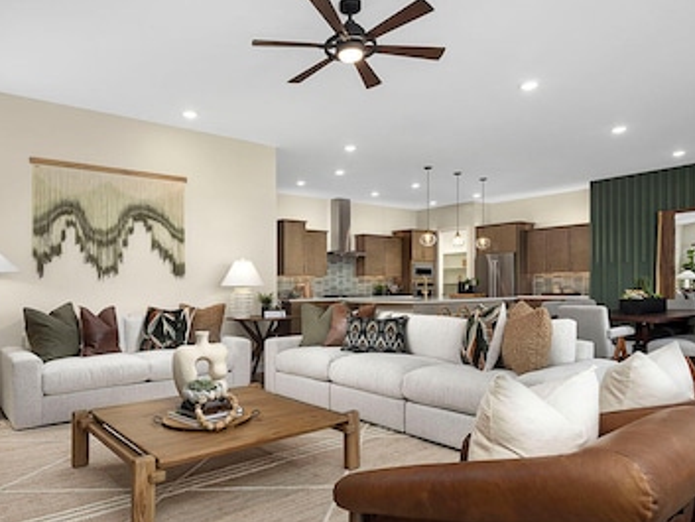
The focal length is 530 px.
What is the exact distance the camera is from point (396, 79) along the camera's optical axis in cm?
466

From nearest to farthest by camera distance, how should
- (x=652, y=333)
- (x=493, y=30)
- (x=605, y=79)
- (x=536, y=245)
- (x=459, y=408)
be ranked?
(x=459, y=408)
(x=493, y=30)
(x=605, y=79)
(x=652, y=333)
(x=536, y=245)

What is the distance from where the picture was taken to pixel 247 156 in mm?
6344

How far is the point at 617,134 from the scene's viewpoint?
21.0 feet

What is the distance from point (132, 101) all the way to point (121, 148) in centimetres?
59

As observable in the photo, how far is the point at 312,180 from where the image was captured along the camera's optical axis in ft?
28.6

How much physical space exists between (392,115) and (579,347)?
302 cm

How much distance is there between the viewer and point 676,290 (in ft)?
26.6

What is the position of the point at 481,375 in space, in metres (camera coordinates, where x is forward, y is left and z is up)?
(3.33, -0.84, -0.73)

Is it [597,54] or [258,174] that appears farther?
[258,174]

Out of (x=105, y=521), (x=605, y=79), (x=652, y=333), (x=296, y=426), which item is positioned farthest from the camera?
(x=652, y=333)

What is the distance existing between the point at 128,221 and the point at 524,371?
13.2ft

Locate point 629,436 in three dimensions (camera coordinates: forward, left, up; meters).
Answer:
(1.02, -0.54, -0.34)

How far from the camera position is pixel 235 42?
391cm

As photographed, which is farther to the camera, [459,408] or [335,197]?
[335,197]

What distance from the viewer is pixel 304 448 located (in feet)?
10.7

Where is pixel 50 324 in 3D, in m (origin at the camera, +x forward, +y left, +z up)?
(4.20, 2.43, -0.52)

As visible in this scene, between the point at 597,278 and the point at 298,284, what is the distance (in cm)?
503

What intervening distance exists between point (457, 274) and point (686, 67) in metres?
6.83

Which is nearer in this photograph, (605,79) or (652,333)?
(605,79)

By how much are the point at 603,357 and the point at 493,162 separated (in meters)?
4.10

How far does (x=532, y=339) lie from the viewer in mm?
3345

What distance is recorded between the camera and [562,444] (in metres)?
1.25
